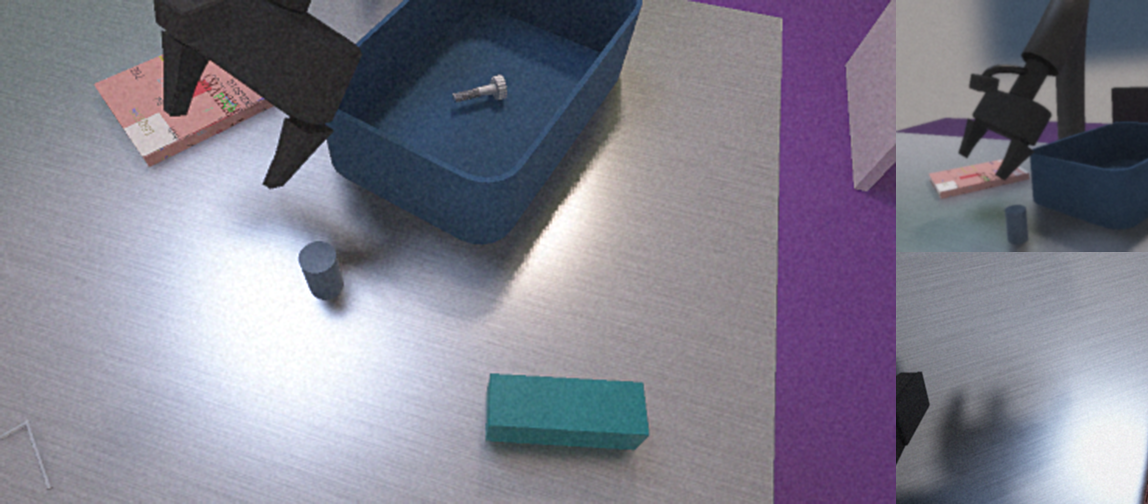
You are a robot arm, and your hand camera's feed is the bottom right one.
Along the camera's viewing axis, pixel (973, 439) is 19.6 cm out.
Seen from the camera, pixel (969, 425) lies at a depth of 19.7 cm.
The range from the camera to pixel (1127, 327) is 21.3 cm.
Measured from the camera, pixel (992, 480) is 19.5 cm away.
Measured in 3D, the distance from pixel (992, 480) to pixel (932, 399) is 6.7 cm.
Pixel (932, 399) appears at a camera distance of 19.6 cm.
